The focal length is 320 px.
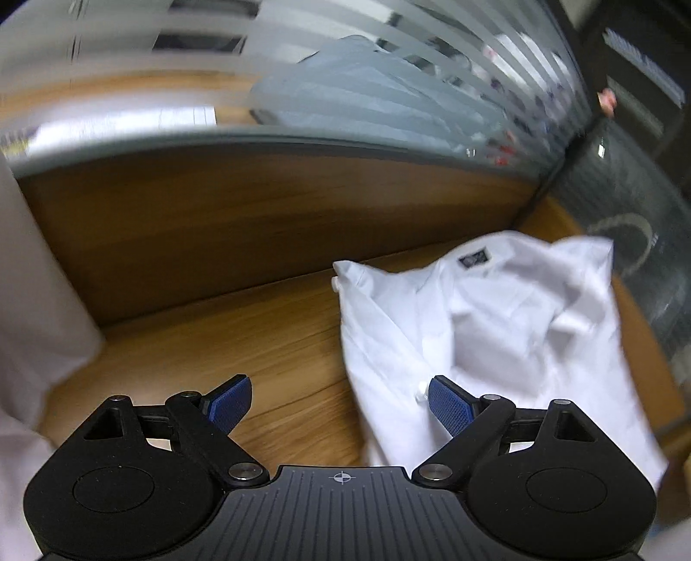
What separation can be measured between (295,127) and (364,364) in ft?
0.457

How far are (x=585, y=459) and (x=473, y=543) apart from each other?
0.038 m

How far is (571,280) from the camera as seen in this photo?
0.341 meters

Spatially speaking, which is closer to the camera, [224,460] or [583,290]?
[224,460]

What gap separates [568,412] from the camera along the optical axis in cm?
7.8

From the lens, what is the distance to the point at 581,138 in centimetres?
43.6

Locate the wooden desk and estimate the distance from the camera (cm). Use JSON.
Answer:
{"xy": [258, 337], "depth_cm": 22.4}

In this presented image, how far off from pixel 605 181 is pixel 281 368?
650 millimetres

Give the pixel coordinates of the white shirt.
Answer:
(496, 337)

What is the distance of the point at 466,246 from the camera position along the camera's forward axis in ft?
1.237

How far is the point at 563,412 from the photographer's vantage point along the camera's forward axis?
0.079 metres

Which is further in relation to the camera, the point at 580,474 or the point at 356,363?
the point at 356,363

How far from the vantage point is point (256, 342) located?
0.221 metres

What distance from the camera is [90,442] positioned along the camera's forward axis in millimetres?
55

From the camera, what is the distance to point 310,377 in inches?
8.92

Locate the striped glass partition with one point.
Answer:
[388,86]

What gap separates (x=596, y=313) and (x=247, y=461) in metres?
0.415

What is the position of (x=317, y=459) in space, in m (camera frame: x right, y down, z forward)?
(-0.021, 0.103, 0.192)

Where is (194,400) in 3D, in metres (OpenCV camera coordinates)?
(-0.052, 0.034, 0.097)

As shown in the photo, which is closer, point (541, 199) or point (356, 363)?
point (356, 363)
